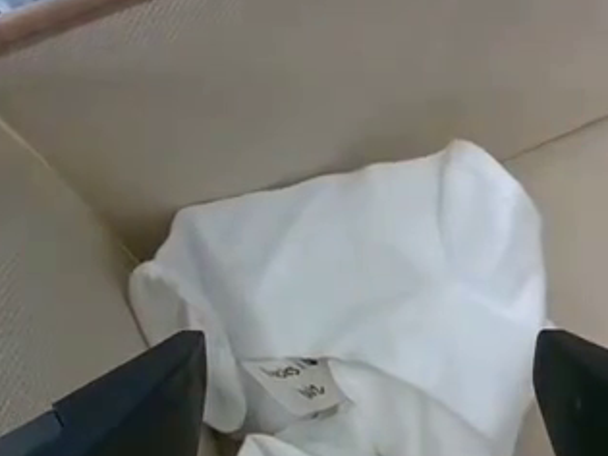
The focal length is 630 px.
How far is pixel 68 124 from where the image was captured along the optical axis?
0.181 metres

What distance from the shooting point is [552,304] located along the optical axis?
315 millimetres

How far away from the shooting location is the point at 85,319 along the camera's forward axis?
0.185m

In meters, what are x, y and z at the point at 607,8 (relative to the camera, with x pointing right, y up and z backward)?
(0.117, 0.084, -0.243)

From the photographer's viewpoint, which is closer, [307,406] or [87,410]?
[87,410]

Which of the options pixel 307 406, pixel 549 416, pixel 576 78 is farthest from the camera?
pixel 576 78

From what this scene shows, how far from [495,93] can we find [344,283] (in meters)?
0.108

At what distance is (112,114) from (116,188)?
0.133 feet

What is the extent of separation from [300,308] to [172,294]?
0.153 ft

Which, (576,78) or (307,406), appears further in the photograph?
(576,78)

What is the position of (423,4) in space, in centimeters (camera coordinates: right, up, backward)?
(3.7, 6.9, -19.8)

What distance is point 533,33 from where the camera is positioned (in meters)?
0.238

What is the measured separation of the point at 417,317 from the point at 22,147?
0.141m

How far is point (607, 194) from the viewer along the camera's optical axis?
332 millimetres

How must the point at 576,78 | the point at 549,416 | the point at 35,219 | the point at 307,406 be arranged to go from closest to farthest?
1. the point at 549,416
2. the point at 35,219
3. the point at 307,406
4. the point at 576,78

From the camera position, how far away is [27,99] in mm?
167

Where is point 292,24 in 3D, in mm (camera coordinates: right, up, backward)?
(-3, 58, -180)

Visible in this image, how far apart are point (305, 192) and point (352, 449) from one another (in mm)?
100

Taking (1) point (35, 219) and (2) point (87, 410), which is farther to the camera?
(1) point (35, 219)

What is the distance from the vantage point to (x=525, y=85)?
27.5 cm

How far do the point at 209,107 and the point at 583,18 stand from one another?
5.91 inches

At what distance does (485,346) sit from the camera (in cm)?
21.7

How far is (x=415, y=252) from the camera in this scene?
234 millimetres
